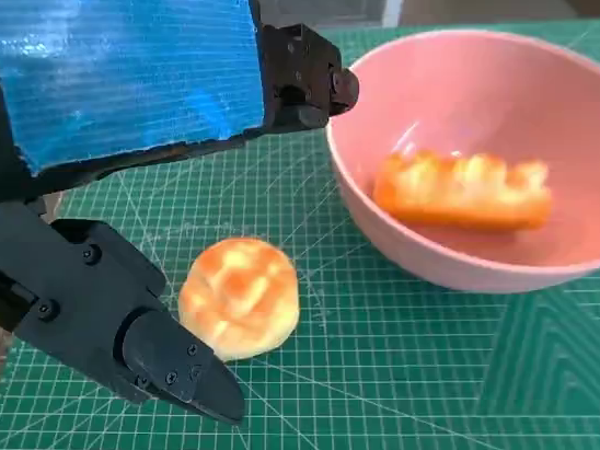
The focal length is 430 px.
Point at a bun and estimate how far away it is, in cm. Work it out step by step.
Position in the image: (241, 295)
Edge pixels: (197, 256), (287, 338)
Size in pixels = √((287 − 197)² + (338 − 256)²) = 122 px
Physical size ≈ 7.5 cm
Depth = focal length × physical size / size in pixels = 430 × 7.5 / 122 = 26.4 cm
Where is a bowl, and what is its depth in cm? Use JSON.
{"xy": [408, 262], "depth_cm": 23.8}
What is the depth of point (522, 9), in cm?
168.8
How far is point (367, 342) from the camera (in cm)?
27.5
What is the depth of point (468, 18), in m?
1.67
